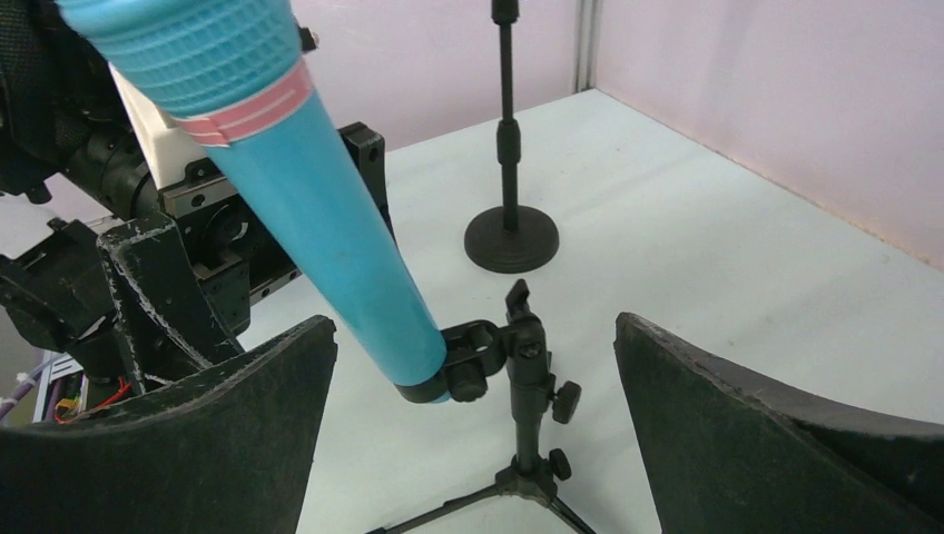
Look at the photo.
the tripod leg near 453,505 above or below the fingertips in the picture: below
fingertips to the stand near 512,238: 0.40m
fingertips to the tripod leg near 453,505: 0.25m
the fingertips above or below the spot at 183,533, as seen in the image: above
